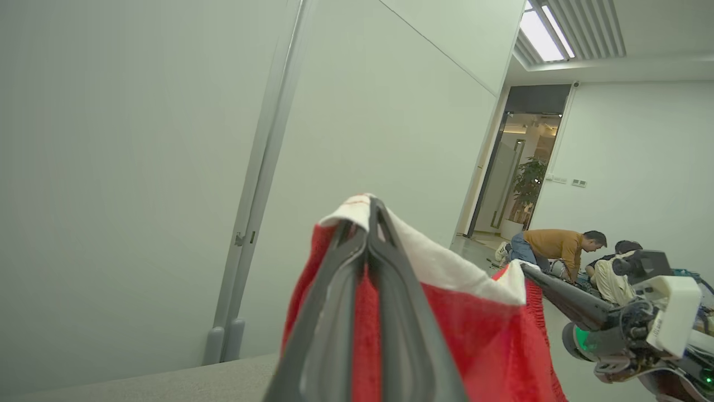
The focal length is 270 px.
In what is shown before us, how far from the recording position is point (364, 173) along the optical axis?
2.835 feet

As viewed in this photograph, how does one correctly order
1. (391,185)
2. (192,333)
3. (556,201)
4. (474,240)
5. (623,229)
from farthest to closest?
(474,240) → (556,201) → (623,229) → (391,185) → (192,333)

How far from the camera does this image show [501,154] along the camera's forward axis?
4.126 meters

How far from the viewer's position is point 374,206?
0.096 metres

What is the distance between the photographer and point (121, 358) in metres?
0.566

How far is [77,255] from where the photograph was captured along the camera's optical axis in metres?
0.489

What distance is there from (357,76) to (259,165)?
36.9 cm

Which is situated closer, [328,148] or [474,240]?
[328,148]

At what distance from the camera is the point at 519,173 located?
12.912 ft

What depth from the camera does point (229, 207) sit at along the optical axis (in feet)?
2.087

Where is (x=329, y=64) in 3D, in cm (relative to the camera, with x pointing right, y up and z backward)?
(-6.9, 33.6, -70.9)

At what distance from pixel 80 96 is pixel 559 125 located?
170.36 inches

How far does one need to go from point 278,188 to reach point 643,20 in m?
3.135

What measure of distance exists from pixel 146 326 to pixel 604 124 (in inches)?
164.11

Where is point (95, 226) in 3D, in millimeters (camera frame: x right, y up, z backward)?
(-491, -63, -495)

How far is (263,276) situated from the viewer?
0.739 m

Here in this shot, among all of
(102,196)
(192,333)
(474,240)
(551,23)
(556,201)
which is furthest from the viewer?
(474,240)

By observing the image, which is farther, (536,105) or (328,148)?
(536,105)

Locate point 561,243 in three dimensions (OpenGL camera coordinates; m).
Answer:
(2.119, -0.519, -2.758)

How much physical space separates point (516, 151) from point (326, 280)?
4.584m

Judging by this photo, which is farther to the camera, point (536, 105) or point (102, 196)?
point (536, 105)

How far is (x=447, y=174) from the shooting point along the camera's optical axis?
1.119 m

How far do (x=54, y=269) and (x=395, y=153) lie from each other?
0.869m
